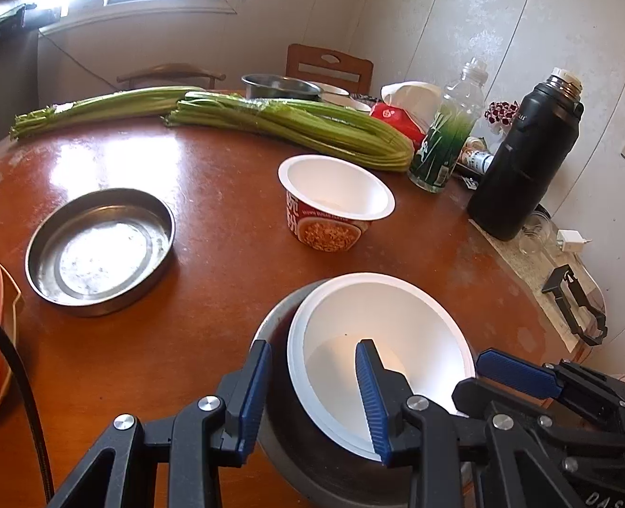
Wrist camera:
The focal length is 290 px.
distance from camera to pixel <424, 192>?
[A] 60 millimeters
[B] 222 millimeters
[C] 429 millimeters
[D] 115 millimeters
[C]
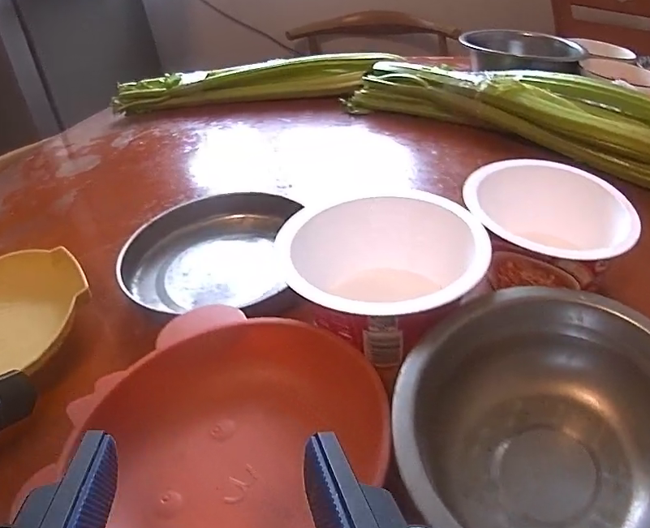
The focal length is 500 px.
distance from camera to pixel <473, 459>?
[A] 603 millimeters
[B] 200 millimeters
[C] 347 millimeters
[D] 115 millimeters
[B]
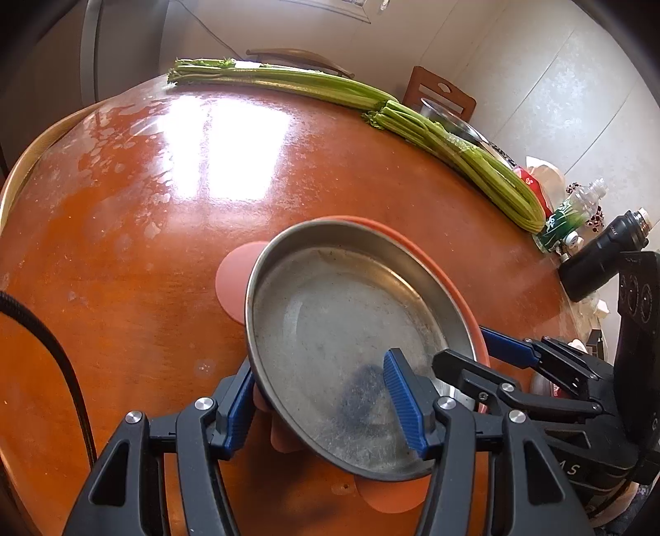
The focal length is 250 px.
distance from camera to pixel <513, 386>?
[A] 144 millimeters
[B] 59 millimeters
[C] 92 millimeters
[C]
